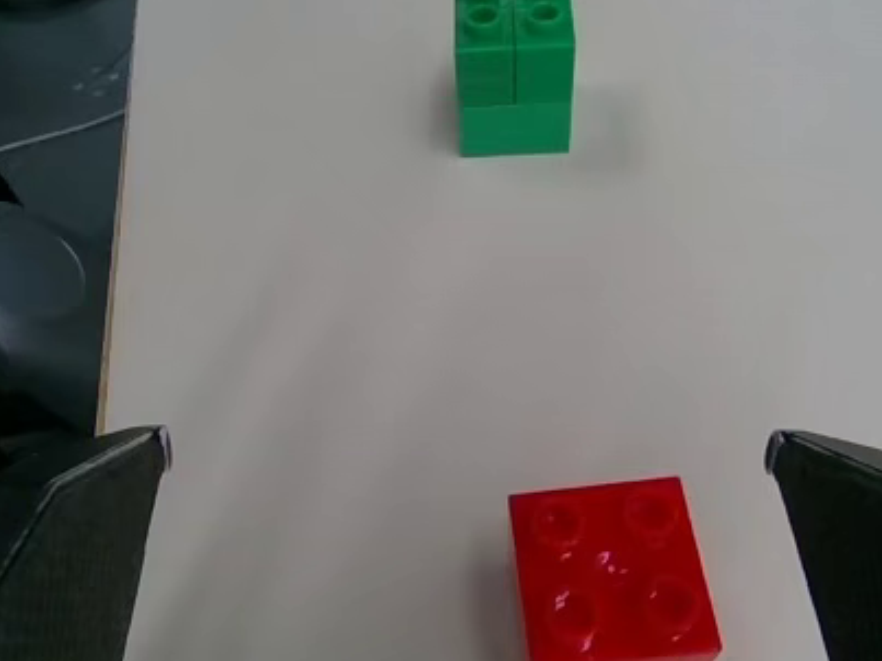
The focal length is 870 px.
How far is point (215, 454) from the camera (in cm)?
21.1
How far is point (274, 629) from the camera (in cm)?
18.5
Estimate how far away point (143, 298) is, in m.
0.246
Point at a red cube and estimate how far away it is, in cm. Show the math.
Location: (611, 583)
Edge pixels: (522, 603), (704, 583)
Span in pixels = sqrt((704 - 522)^2 + (603 - 583)^2) = 183 px
Physical span: about 3.0 cm
Distance from the camera = focal length * physical span / span in pixels = 870 * 3.0 / 183 = 14.3 cm
